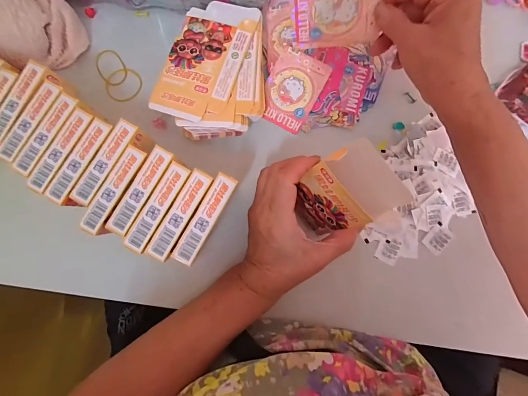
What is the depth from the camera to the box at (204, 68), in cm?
32.9
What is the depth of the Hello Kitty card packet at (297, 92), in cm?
35.1
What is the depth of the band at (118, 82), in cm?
37.1
